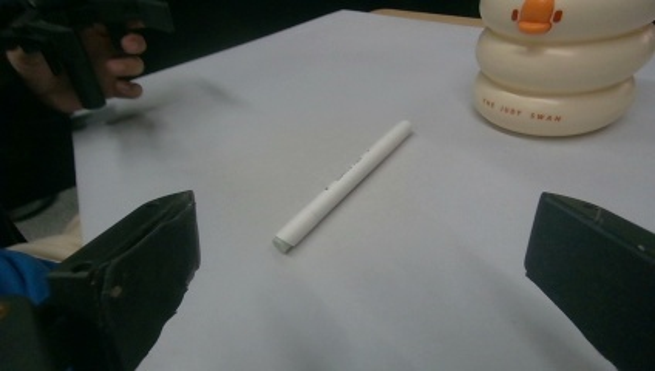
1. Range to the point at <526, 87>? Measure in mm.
Approx. 218 mm.
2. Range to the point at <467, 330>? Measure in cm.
Approx. 14.4 cm.
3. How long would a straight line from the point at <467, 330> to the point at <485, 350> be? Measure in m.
Approx. 0.010 m.
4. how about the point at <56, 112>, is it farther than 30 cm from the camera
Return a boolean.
True
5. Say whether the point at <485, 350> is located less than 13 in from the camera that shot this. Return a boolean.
True
